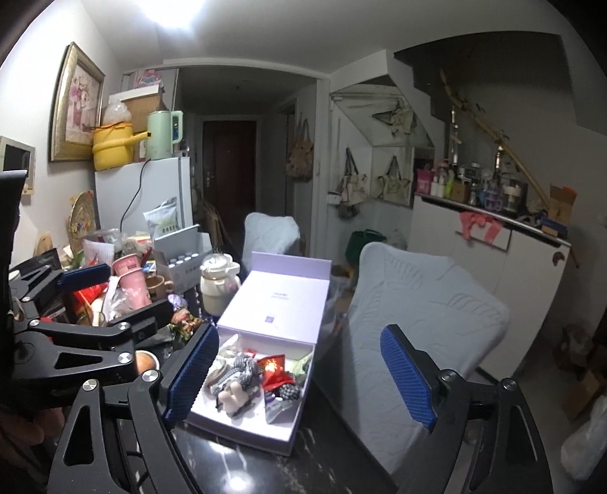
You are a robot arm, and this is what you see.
Please determine whether pixel (100, 292) is closer to the camera than pixel (475, 322).

no

what's the real distance the red snack packet at (276, 371) to the pale leaf-patterned chair at (416, 317)

354 millimetres

From where the camera is, is the open lilac gift box at (251, 435) the more distant one compared to the small plush toy at (239, 377)?

no

From where this photo was taken, how far away is the red snack packet at (276, 371)?

351 millimetres

